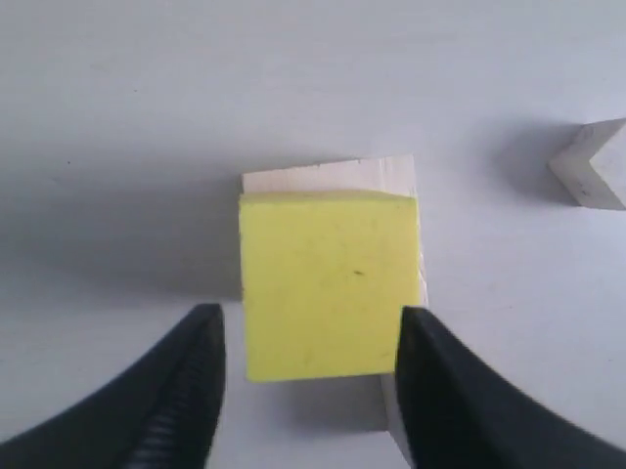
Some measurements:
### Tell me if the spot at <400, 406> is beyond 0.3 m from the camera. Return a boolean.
false

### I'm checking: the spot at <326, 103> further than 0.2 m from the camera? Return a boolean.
true

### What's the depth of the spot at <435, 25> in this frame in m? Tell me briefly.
Estimated at 0.297 m.

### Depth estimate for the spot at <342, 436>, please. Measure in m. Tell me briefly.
About 0.310 m from the camera.

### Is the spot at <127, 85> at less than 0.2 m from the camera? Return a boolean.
false

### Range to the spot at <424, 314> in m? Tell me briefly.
The spot at <424, 314> sits about 0.112 m away.

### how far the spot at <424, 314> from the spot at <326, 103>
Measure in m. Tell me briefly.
About 0.202 m, straight-line.

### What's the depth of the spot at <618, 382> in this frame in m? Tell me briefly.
The camera is 0.334 m from the spot at <618, 382>.

